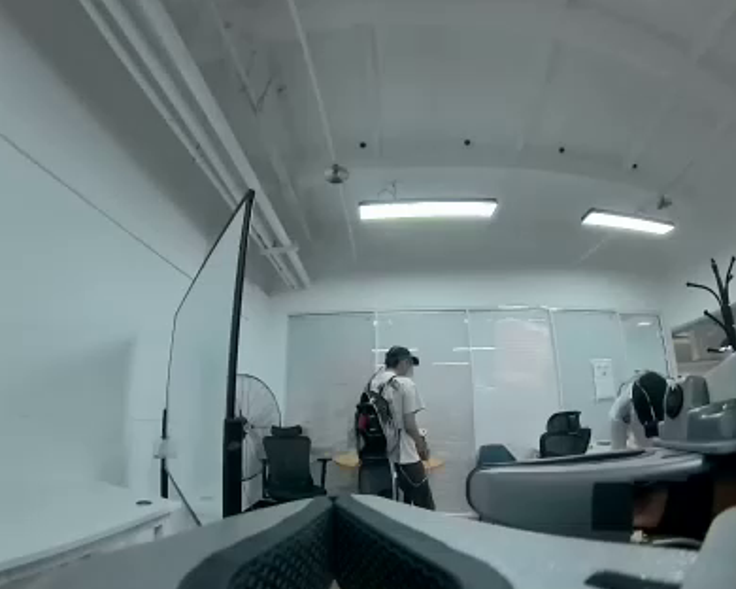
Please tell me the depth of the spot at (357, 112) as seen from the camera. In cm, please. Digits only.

262.8

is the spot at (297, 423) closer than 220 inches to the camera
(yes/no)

Yes

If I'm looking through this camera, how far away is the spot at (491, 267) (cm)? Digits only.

379.9

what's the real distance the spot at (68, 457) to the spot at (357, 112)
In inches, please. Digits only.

132.0

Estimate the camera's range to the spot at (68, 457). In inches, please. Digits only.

28.9

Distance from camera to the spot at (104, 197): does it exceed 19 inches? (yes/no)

Yes

